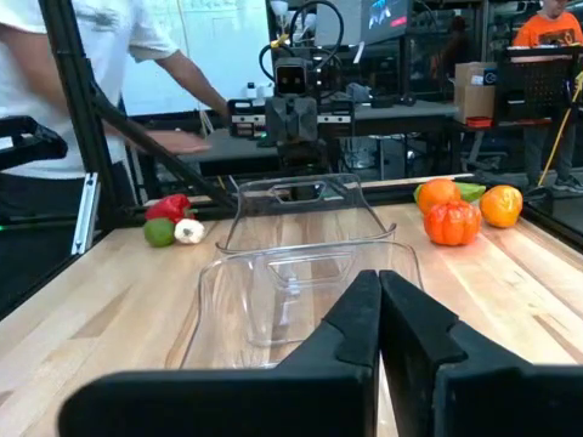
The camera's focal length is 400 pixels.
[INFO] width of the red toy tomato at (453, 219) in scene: 3.2 inches.
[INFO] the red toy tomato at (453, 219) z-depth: 22.2 inches.
